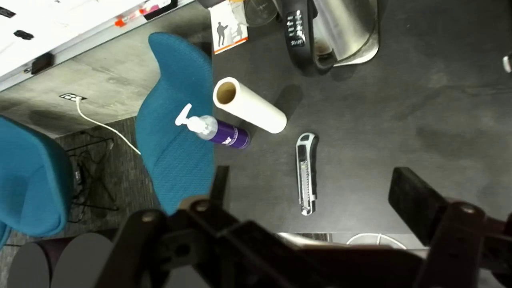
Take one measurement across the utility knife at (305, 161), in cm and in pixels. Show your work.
Actual size ≈ 16.9 cm
Endpoints: (304, 215), (306, 132)
Size in pixels = √((306 - 304)² + (215 - 132)²) = 83 px
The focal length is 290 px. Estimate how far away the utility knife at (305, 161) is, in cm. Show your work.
Distance = focal length · actual size / size in pixels = 290 · 16.9 / 83 = 59.0 cm
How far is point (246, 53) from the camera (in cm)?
73.6
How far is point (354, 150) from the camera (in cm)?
56.5
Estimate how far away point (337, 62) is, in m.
0.573
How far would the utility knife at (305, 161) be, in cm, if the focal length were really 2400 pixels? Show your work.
Distance = focal length · actual size / size in pixels = 2400 · 16.9 / 83 = 488.7 cm
